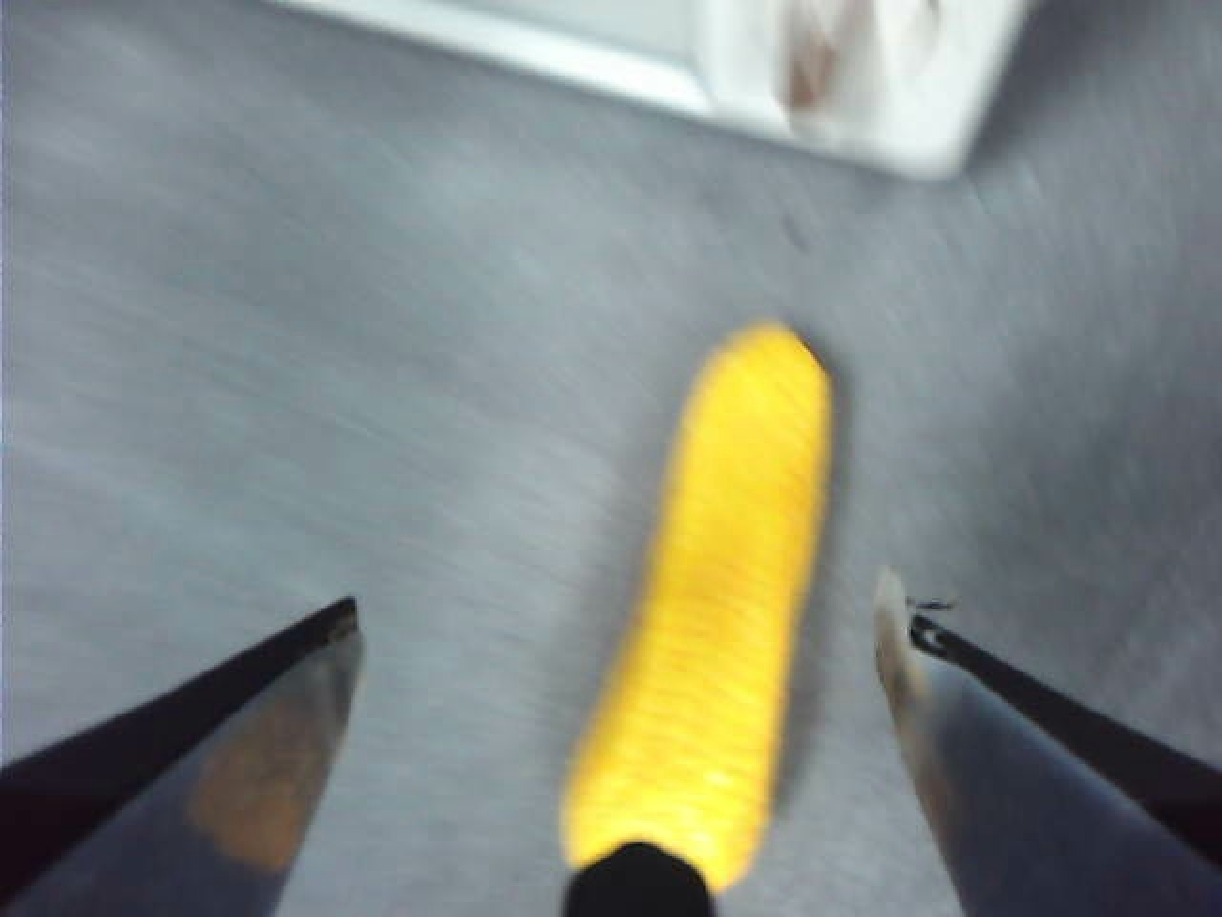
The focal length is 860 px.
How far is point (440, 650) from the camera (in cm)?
22.4
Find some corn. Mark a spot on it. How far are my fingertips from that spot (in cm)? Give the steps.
Where the fingertips would meet: at (625, 622), depth ≈ 13.4 cm
Corn: at (716, 591), depth ≈ 20.5 cm
Ahead = object depth - fingertip depth = 20.5 - 13.4 = 7.1 cm
Right of the fingertips ≈ 2.2 cm
Down from the fingertips ≈ 0.6 cm
Total distance = √(ahead² + right² + down²) = √(7.1² + 2.2² + 0.6²) = 7.5 cm
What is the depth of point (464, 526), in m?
0.231
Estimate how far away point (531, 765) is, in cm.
21.5
